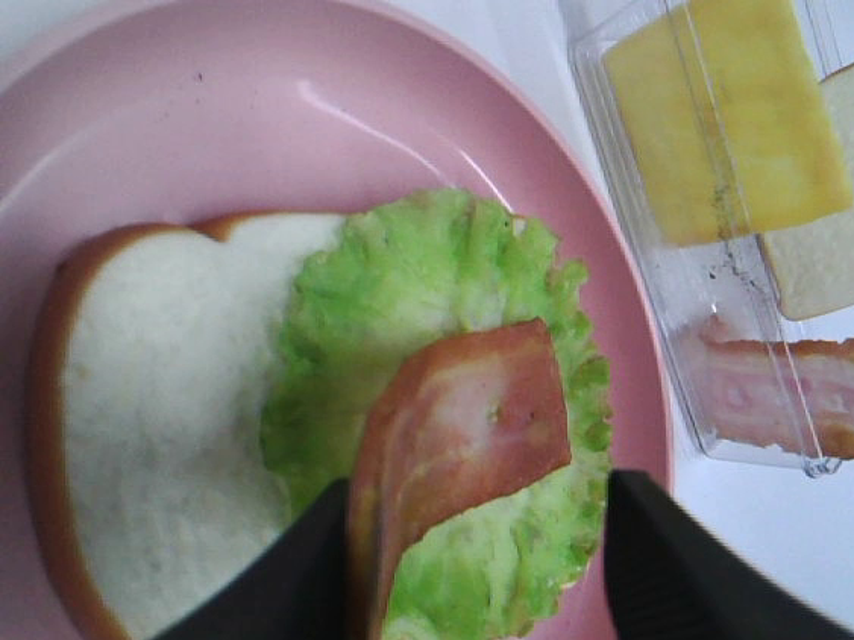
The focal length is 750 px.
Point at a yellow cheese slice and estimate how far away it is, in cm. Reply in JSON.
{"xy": [719, 99], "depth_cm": 25.0}
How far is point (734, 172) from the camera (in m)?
0.26
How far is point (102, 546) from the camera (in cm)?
13.6
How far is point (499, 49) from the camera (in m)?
0.26
